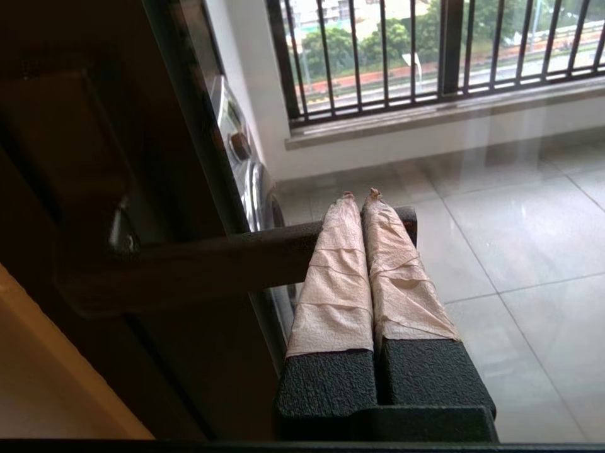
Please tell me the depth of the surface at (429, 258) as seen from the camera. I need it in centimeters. 157.9 centimeters
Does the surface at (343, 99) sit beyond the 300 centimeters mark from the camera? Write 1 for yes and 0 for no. 0
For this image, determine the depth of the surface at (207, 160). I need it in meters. 0.171 meters
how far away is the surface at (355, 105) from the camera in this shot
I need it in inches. 72.9 inches
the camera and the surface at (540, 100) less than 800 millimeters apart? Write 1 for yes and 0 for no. 0
